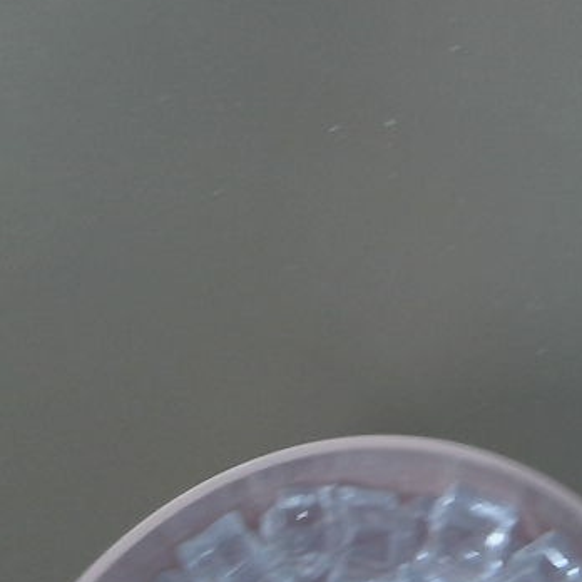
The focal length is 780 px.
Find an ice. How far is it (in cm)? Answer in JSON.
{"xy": [469, 537], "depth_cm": 24.5}
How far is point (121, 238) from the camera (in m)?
0.319
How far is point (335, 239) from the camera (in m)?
0.330
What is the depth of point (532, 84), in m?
0.363
